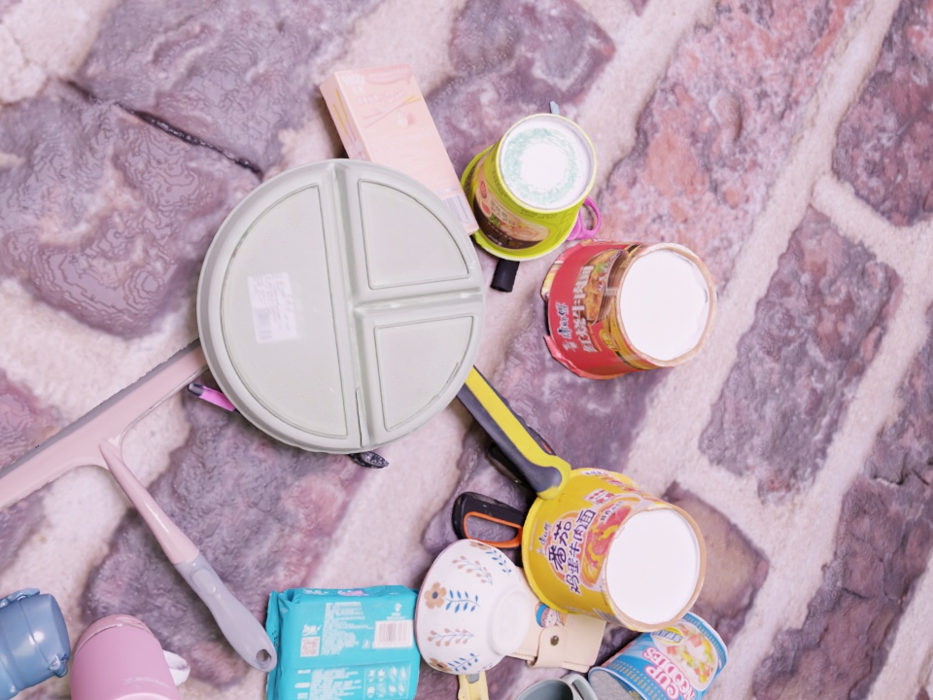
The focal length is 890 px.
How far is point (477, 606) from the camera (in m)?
0.73
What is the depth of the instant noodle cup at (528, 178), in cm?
75.0
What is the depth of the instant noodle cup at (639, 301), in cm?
81.9
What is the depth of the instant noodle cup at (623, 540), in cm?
78.8
